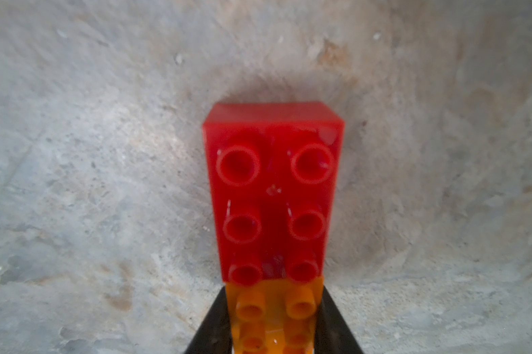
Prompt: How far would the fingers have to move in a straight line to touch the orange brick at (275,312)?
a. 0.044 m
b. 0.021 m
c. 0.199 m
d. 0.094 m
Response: b

